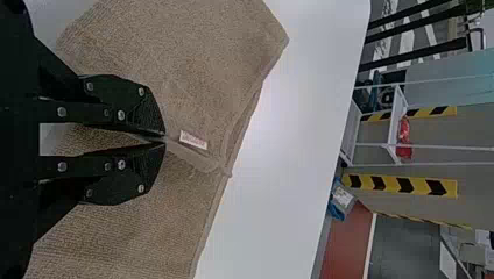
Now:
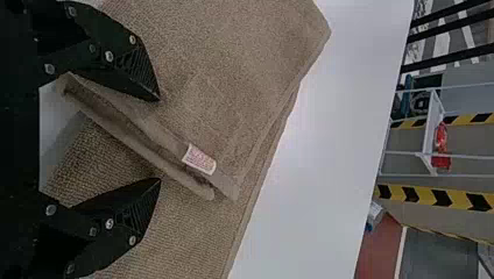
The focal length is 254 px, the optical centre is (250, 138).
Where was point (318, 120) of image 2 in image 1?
[280, 117]
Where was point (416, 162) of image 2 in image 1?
[383, 152]
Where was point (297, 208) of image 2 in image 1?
[262, 195]
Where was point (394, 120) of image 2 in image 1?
[363, 113]
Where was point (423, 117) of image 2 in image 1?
[389, 111]
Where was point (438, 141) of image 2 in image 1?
[402, 132]
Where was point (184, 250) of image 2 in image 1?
[159, 233]
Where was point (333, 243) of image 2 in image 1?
[296, 225]
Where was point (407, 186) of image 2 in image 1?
[375, 175]
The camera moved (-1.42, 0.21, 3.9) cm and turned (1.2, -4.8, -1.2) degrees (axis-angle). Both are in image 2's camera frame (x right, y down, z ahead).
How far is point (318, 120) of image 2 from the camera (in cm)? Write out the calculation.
In image 1: (280, 117)
Lens distortion: small
Without the rotation = (280, 117) rotated by (-1.2, 4.8, 1.2) degrees = (302, 123)
Shift in x = 302 - 318 = -16 px
Pixels from centre = 302 - 250 = 52 px
Depth = (focal length * move right - pixels from centre * move ahead) / shift = (254 * (-1.42) - 52 * 3.9) / (-16) = (-360.68 - 202.8) / (-16) = -563.48 / (-16) = 35.2 cm
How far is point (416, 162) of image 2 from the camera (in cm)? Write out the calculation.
In image 1: (383, 152)
Lens distortion: small
Without the rotation = (383, 152) rotated by (-1.2, 4.8, 1.2) degrees = (411, 161)
Shift in x = 411 - 416 = -5 px, too small to triangulate
Estimated depth ~ 190.6 cm
